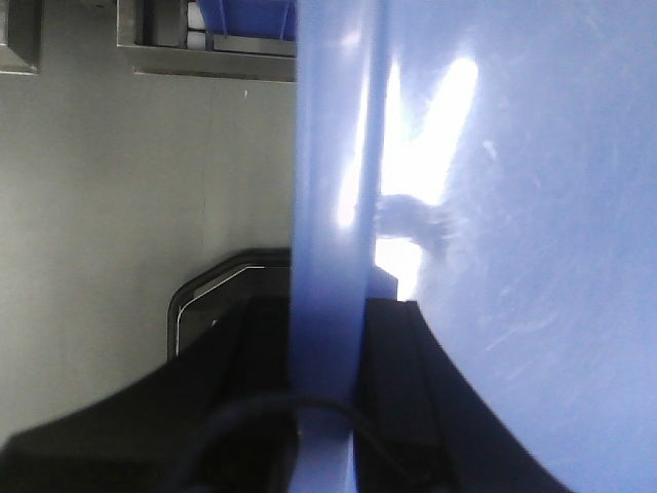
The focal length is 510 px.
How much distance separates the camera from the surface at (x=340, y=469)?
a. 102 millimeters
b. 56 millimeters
a.

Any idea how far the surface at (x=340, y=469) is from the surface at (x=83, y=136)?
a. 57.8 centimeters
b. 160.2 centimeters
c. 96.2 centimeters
c.

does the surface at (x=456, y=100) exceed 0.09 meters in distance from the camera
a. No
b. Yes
b.

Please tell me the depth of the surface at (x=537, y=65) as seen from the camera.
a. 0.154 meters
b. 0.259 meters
a.

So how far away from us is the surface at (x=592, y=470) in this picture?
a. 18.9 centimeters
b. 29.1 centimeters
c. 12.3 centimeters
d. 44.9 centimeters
a.

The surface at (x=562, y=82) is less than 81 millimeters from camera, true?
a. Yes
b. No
b.

